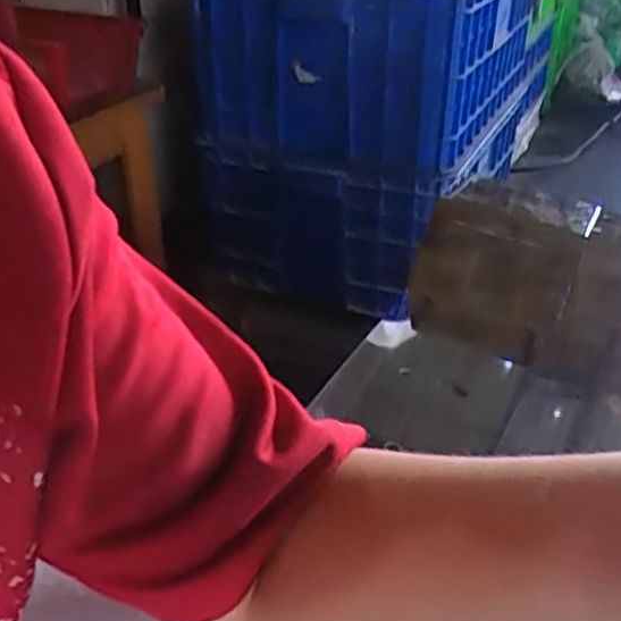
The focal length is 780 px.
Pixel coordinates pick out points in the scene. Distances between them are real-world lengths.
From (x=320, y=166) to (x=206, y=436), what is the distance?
2.959 feet

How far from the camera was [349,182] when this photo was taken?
1110mm

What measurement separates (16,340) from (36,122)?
5.2 centimetres

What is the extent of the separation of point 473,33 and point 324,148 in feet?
0.839

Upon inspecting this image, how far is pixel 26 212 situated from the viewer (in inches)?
7.13

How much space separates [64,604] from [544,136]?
6.364 feet

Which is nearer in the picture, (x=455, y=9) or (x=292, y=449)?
(x=292, y=449)

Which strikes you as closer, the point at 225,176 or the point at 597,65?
the point at 225,176

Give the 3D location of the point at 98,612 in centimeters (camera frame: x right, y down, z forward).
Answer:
(-11.2, 15.9, 40.8)

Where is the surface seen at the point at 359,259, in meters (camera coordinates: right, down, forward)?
(0.072, -0.075, 1.145)

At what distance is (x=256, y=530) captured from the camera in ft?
0.774

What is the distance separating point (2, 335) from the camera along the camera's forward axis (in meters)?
0.190

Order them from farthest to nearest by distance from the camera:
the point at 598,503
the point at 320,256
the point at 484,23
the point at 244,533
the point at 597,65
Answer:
the point at 597,65 → the point at 320,256 → the point at 484,23 → the point at 244,533 → the point at 598,503

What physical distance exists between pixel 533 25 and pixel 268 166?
60.0 cm

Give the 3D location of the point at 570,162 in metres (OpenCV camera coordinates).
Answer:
(0.636, -0.361, 1.886)

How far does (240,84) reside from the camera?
112.8 cm

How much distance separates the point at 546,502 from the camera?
0.621 feet

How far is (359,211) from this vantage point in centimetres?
112.1

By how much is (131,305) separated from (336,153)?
2.950ft

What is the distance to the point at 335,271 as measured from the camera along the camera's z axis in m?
1.186

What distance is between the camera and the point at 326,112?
1.071 m

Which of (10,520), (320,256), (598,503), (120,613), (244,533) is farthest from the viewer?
(320,256)
